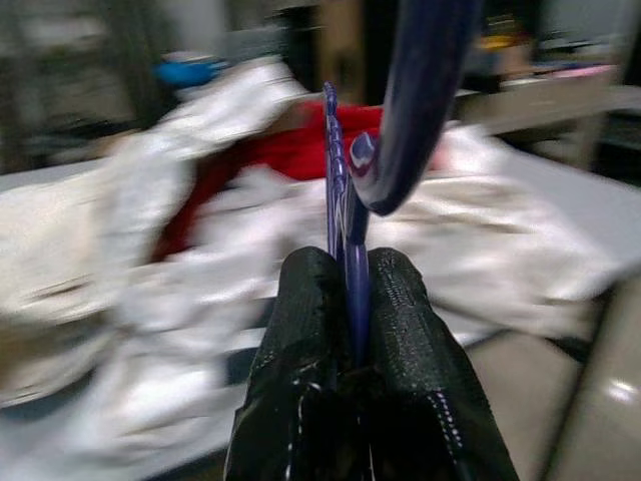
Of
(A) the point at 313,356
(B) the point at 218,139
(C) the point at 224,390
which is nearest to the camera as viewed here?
(A) the point at 313,356

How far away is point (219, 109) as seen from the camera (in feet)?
1.27

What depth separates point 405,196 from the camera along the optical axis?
64mm

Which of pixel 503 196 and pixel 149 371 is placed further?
pixel 503 196

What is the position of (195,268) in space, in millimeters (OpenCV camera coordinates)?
(-90, 23, 292)

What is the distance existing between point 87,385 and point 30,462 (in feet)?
0.17

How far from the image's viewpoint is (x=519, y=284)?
1.045 ft

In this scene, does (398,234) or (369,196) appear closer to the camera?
(369,196)

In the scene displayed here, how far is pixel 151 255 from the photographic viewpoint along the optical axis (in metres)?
0.30

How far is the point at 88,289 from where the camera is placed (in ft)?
0.92

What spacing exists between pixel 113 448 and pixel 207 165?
21.0cm

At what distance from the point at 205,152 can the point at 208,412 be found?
20.2 centimetres

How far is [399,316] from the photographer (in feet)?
0.22

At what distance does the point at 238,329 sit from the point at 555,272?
253 mm

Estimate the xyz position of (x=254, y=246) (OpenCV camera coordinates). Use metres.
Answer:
(-0.050, 0.007, 0.308)

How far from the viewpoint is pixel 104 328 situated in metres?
0.28

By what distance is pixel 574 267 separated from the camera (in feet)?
1.09

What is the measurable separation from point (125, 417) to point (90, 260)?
0.598 ft

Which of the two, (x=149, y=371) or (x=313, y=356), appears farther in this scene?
(x=149, y=371)

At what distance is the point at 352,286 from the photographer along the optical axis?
7.3 cm

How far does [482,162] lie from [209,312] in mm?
312

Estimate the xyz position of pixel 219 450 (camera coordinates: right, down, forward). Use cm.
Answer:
(-6.0, 12.6, 23.8)

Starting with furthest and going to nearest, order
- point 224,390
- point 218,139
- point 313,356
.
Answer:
point 218,139, point 224,390, point 313,356
